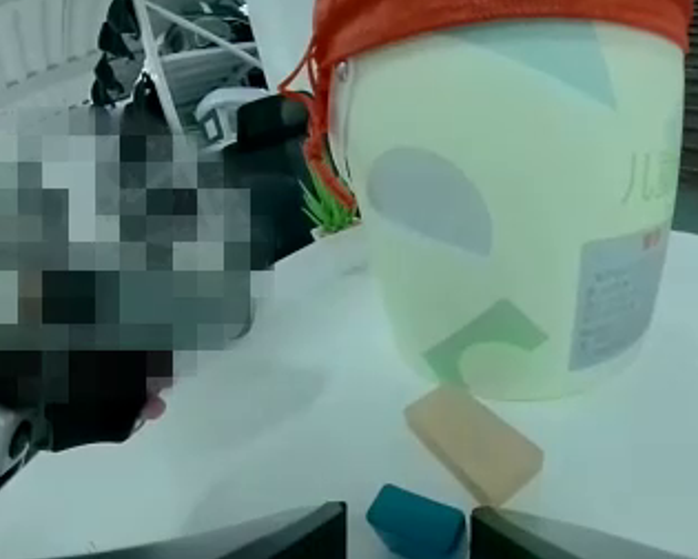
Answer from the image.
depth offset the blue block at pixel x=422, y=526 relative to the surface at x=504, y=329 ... -5 centimetres
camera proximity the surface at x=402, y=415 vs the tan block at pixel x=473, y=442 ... the tan block at pixel x=473, y=442
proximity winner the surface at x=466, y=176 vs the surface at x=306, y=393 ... the surface at x=466, y=176
